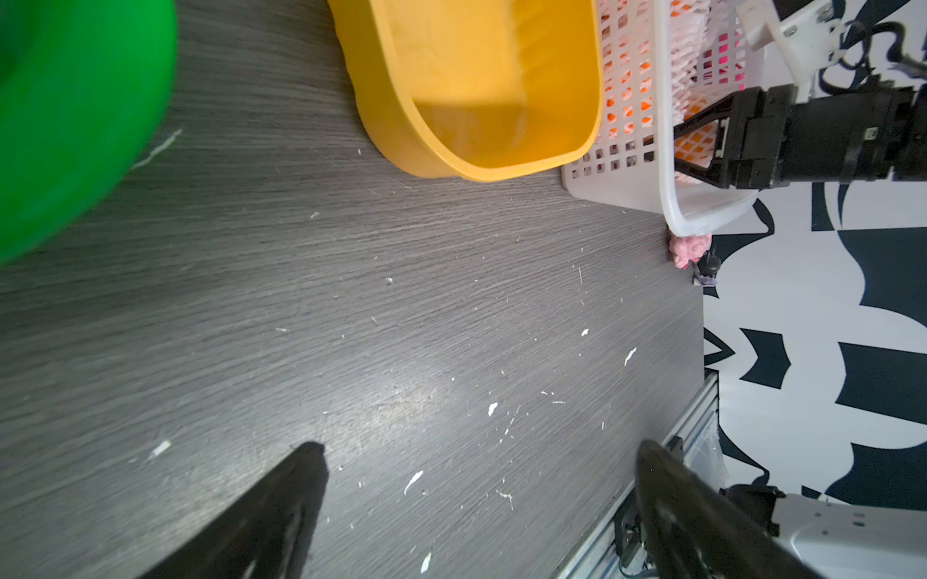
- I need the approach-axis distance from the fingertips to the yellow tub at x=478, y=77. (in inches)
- 7.9 in
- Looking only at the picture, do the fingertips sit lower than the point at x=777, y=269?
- yes
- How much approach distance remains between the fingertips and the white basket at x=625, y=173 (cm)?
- 17.9 cm
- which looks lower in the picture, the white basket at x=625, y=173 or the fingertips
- the fingertips
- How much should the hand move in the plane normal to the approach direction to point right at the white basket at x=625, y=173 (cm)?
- 11.2 cm right, then 4.6 cm up
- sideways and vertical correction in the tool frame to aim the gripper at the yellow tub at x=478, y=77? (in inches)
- 0.2 in right, then 4.1 in up
